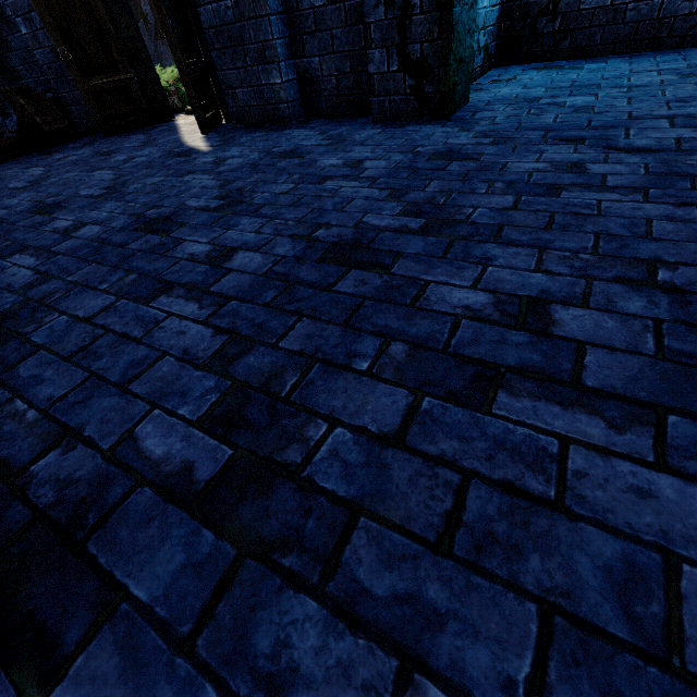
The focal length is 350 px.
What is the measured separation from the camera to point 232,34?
385 centimetres

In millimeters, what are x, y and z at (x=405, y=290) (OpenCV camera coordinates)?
(230, -235, 1404)

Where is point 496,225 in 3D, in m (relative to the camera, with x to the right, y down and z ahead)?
(0.72, -0.60, 1.70)

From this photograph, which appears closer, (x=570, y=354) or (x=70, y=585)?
(x=70, y=585)

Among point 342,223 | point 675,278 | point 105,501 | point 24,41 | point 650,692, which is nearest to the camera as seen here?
point 650,692

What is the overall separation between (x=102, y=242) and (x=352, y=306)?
6.19 ft

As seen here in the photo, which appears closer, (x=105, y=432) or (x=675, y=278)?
(x=105, y=432)

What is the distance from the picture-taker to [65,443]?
1058mm

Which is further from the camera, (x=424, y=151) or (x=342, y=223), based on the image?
(x=424, y=151)

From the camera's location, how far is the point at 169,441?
101cm

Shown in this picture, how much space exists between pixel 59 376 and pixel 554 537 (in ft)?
5.36

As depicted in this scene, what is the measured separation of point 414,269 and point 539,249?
0.54m

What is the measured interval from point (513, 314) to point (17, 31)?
921 centimetres

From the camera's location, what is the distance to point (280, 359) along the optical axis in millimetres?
1202

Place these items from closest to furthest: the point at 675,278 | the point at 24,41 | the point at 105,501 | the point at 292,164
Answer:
the point at 105,501
the point at 675,278
the point at 292,164
the point at 24,41

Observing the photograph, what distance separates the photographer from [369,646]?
2.04ft

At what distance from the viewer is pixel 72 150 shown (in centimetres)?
506

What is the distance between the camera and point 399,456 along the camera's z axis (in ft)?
2.89

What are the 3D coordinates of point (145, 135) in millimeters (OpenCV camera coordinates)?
(-3019, -3164, 5180)

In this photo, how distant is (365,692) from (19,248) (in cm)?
313

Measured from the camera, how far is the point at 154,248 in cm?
205

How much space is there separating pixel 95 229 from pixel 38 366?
1518 millimetres

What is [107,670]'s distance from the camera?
2.12 ft
